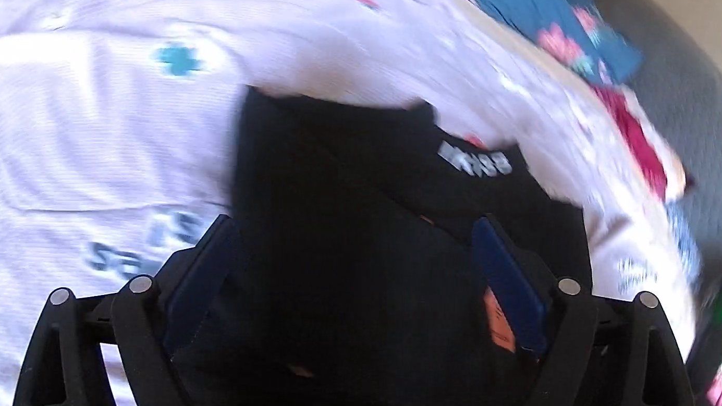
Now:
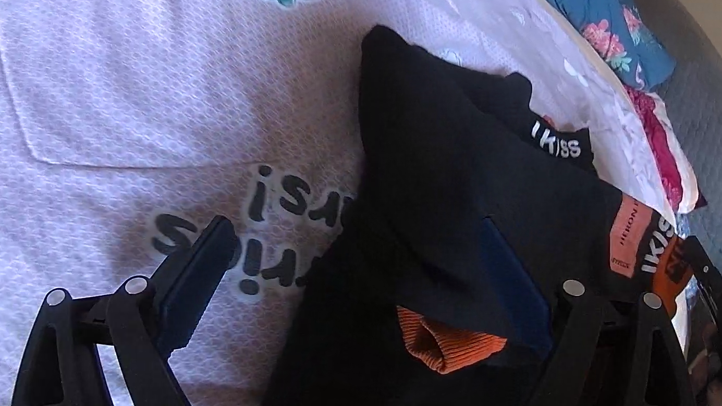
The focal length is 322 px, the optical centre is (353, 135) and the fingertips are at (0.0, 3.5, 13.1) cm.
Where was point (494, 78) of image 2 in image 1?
[389, 112]
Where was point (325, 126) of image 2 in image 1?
[212, 173]
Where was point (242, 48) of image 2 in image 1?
[150, 119]
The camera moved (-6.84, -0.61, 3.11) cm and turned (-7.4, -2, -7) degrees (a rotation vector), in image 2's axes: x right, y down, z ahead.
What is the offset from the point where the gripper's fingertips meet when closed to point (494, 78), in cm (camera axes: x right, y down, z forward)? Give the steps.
In image 1: (389, 112)
Lens distortion: too large to triangulate
Estimated depth: about 24.7 cm
Right of the camera: about 11.7 cm
Down from the camera: about -4.7 cm
Offset = (right, down, depth) - fingertips = (11.7, -4.7, 24.7) - (0.0, 3.5, 13.1) = (11.7, -8.2, 11.6) cm
Would closing now pinch that exact spot? no
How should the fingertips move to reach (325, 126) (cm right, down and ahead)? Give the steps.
In image 1: (212, 173)
Lens distortion: too large to triangulate
Estimated depth: about 16.0 cm
Right of the camera = (x - centre x) * depth / focal length = (325 - 353) * 16.0 / 322 = -1.4 cm
Down from the camera = (y - centre y) * depth / focal length = (126 - 135) * 16.0 / 322 = -0.4 cm
Offset = (right, down, depth) - fingertips = (-1.4, -0.4, 16.0) - (0.0, 3.5, 13.1) = (-1.4, -3.9, 2.9) cm
Would closing now pinch that exact spot? no
